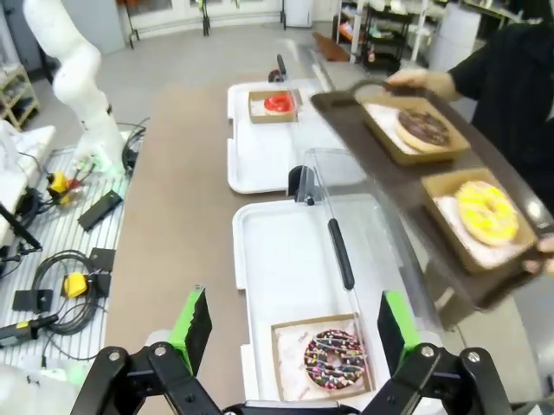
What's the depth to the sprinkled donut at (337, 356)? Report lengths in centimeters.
42.5 cm
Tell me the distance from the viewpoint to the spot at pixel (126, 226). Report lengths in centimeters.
62.6 cm
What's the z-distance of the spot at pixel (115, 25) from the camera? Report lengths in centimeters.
317.0 cm
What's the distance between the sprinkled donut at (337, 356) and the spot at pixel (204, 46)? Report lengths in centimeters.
364.6 cm
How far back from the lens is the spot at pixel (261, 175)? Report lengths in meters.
0.701 m
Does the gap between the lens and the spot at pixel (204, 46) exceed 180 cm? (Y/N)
Y
